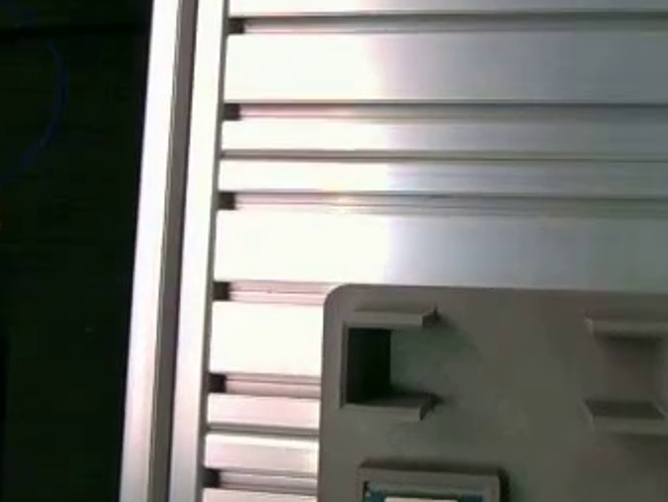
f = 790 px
How far does the camera sit from pixel (266, 483)? -> 345 millimetres
If I'm looking through this camera, how far away is pixel (446, 50)? -> 325 millimetres
Find the depth of pixel (484, 247). -> 321 millimetres
Determine the distance from pixel (185, 338) to pixel (266, 483). -> 70 millimetres
Compute the norm of the vector from pixel (38, 290) to pixel (377, 473). -> 1018 millimetres
Determine whether pixel (185, 338) is positioned farther from the camera than pixel (38, 290). (Y/N) -> N
From where this photo was taken, how far away is pixel (377, 473)? -> 318 millimetres
